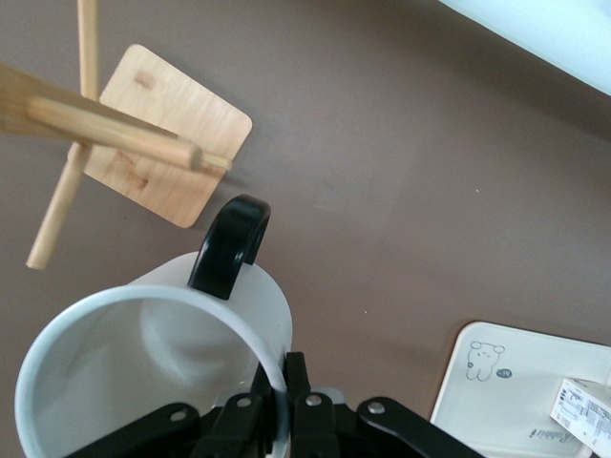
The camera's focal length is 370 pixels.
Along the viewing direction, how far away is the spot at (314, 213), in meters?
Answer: 0.487 meters.
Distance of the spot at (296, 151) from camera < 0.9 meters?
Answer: Yes.
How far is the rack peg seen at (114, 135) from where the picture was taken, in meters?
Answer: 0.146 meters.
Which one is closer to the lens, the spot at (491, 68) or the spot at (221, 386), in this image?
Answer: The spot at (221, 386).
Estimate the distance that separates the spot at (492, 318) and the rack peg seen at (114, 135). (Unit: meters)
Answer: 0.568 meters.
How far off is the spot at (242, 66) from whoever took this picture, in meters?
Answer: 0.442 meters.
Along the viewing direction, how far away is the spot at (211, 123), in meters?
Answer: 0.441 meters.
